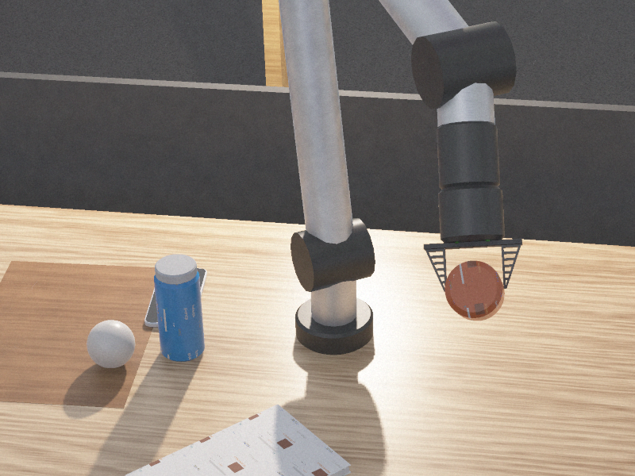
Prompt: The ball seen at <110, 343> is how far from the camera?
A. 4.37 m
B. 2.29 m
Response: B. 2.29 m

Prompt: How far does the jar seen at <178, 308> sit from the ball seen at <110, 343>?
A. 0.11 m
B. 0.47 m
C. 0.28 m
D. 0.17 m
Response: A. 0.11 m

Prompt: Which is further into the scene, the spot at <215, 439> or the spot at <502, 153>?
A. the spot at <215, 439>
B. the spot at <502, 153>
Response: B. the spot at <502, 153>

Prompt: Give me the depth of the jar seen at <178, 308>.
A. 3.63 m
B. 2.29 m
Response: B. 2.29 m

